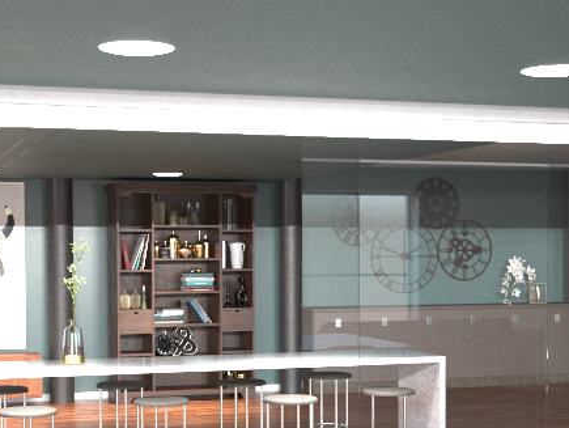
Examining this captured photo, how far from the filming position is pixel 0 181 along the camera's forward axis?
10.5 m

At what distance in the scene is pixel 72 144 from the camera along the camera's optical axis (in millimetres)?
7247

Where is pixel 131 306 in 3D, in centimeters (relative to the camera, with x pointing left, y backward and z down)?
(140, -1057, 85)

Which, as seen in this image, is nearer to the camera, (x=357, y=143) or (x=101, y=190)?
(x=357, y=143)

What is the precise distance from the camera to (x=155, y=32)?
3.59 meters

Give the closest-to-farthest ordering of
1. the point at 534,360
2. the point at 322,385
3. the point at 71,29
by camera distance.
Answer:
the point at 71,29
the point at 322,385
the point at 534,360

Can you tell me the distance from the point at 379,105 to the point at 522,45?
1445 mm

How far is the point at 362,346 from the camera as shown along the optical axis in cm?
529

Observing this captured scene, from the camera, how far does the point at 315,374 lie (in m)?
5.22

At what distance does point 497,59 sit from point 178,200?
7.07 m

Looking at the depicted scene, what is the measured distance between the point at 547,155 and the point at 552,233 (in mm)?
379

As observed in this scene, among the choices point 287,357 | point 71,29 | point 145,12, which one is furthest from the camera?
point 287,357

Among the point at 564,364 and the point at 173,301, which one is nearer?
the point at 564,364

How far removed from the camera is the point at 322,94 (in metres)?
5.03

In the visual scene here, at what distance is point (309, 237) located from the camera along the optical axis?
523 centimetres

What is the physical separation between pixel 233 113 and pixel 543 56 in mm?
1513

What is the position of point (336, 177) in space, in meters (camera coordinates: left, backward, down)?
(-0.24, -5.28, -0.16)

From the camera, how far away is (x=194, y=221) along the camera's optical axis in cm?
1076

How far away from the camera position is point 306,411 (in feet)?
17.0

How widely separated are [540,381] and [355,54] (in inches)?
91.2

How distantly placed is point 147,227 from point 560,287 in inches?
221

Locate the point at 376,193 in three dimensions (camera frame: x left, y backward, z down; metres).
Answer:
(-0.42, -5.33, -0.09)

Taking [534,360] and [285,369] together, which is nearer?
[534,360]
